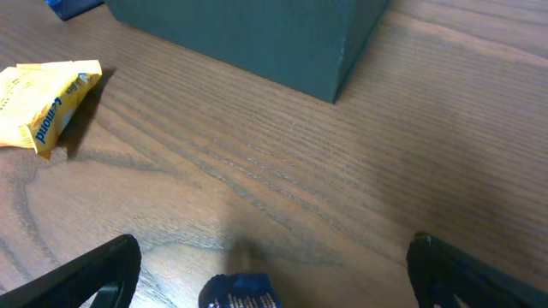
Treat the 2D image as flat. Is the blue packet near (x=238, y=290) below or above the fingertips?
below
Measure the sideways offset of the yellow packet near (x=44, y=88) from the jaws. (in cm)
left 14.5 cm
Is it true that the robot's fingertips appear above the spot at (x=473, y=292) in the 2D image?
yes
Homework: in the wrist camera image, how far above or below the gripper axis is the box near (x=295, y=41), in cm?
up 6.4 cm
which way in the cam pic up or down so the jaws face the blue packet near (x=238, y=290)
down
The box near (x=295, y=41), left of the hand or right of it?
right
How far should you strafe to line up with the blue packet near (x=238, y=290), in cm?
left 1.4 cm
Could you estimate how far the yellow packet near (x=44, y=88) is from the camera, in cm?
17.6 cm
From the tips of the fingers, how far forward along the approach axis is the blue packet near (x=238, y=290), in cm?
1.2 cm
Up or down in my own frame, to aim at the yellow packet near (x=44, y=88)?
up
